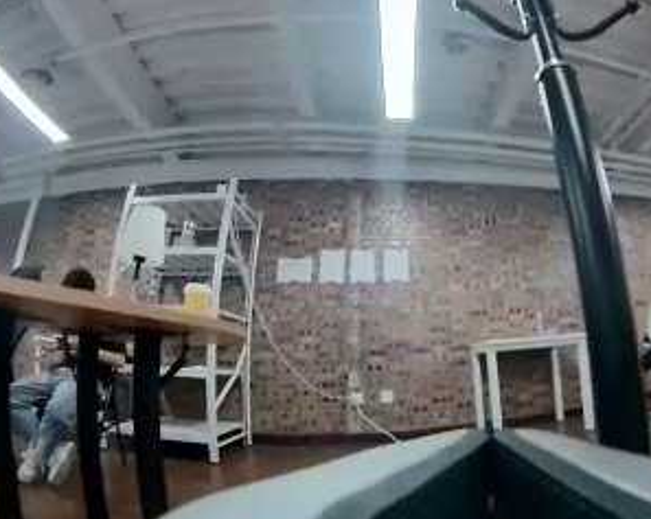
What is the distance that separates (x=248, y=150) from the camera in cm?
309.8

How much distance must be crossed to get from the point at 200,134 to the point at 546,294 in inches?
131.54

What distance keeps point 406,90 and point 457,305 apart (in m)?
1.659

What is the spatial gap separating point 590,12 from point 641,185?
217.8 centimetres

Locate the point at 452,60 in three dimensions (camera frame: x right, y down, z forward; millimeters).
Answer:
(855, -1577, 2228)

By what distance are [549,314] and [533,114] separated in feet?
6.211

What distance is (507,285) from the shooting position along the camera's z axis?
2.454 meters

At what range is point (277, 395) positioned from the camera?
2.587 metres

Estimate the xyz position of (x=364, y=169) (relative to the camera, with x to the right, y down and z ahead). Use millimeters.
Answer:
(326, -818, 3013)

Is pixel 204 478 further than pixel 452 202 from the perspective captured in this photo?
No

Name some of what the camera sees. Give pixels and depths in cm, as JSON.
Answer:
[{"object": "pole", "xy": [584, 241], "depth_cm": 26.5}]

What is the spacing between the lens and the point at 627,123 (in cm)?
194.9

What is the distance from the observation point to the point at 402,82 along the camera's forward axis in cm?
189.7

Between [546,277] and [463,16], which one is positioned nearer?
[463,16]

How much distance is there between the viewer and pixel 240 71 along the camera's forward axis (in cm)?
271.7

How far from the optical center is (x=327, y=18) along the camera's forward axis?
1.762 m

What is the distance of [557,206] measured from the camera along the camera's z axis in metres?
2.589
